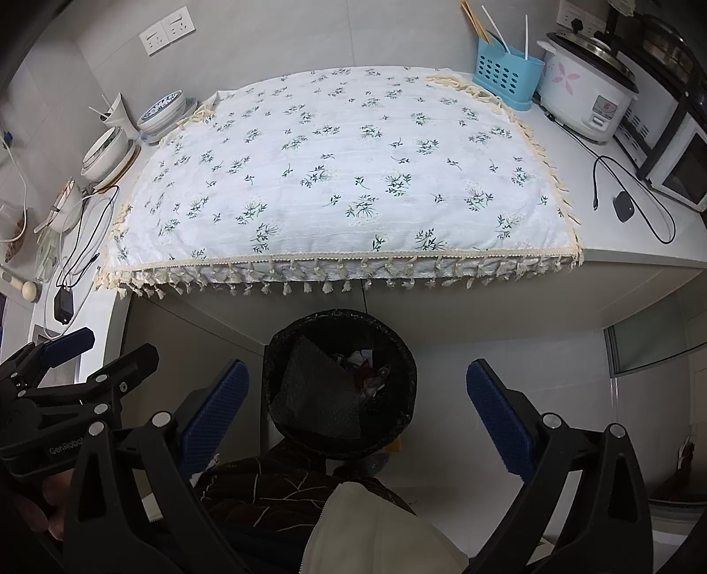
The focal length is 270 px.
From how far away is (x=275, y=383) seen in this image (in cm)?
47.5

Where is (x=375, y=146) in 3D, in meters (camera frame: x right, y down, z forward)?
(0.025, -0.221, 0.385)

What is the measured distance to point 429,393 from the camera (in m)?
1.024

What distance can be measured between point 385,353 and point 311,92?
602mm

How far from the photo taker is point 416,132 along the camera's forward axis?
0.396 m

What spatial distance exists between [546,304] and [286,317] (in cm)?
63.9

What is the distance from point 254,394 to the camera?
3.001ft

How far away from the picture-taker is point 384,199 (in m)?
0.340

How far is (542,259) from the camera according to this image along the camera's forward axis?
0.309m

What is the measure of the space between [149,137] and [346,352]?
780mm

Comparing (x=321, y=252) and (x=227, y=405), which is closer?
(x=227, y=405)

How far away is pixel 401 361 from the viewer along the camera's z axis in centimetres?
48.4

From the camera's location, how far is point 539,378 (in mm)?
985

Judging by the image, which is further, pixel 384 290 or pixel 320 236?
pixel 384 290

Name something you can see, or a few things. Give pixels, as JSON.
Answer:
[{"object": "worktop", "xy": [628, 230]}]

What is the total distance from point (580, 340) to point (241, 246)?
57.50 inches

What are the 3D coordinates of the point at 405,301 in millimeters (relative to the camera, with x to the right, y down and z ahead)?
(91, 27, 538)

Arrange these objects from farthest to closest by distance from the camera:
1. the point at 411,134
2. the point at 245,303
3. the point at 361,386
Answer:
1. the point at 361,386
2. the point at 245,303
3. the point at 411,134
